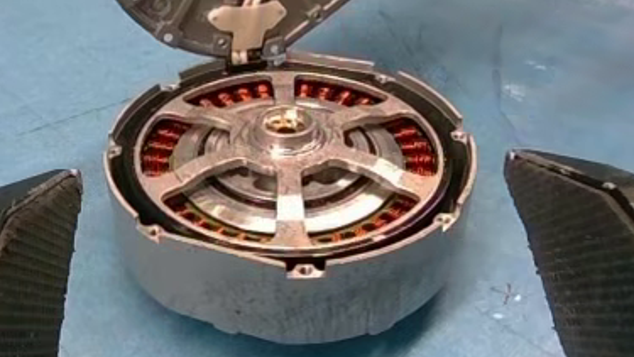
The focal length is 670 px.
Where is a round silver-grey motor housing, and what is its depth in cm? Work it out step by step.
Position in the image: (291, 197)
Edge pixels: (105, 157), (459, 231)
Apparent size = sqrt((459 - 105)**2 + (231 - 157)**2) = 362 px
True size ~ 8.8 cm
Distance = focal length * true size / apparent size = 670 * 8.8 / 362 = 16.3 cm
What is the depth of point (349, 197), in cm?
16.1
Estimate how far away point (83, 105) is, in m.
0.255
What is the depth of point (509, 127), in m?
0.224
